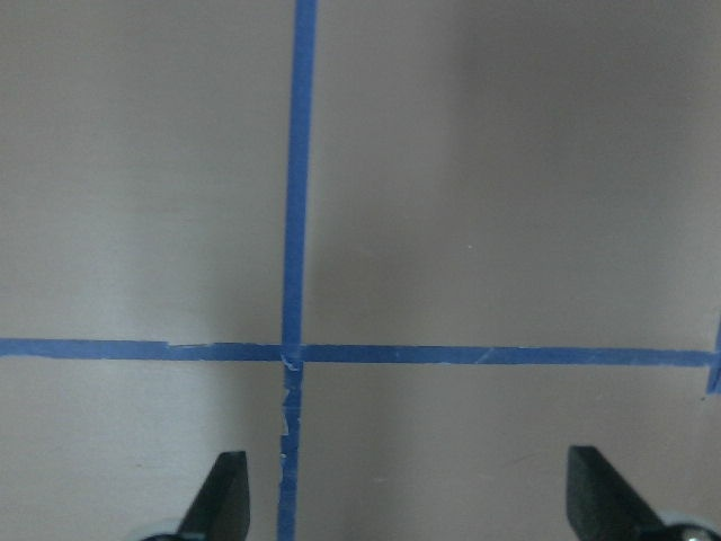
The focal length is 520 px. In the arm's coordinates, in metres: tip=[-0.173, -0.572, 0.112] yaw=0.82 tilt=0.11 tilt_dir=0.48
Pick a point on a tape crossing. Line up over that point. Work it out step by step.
Tape crossing: pixel (292, 352)
Going straight down, the gripper lands at: (365, 347)
Offset right in the picture ≈ -0.039 m
Offset up in the picture ≈ -0.001 m
Picture right, in the arm's axes = (cos(yaw), sin(yaw)) = (cos(0.82), sin(0.82)) = (0.682, 0.731)
Picture up, in the arm's axes = (-sin(yaw), cos(yaw)) = (-0.731, 0.682)
Move = offset right × picture right + offset up × picture up = -0.039 × (0.682, 0.731) + (-0.001) × (-0.731, 0.682) = (-0.026, -0.029) m
Target = tip + move = (-0.173, -0.572) + (-0.026, -0.029) = (-0.199, -0.601) m
Distance to move = √((-0.026)² + (-0.029)²) = 0.039 m
Lined up to begin with (within 0.02 m)? 0.039 ≥ 0.02, so no
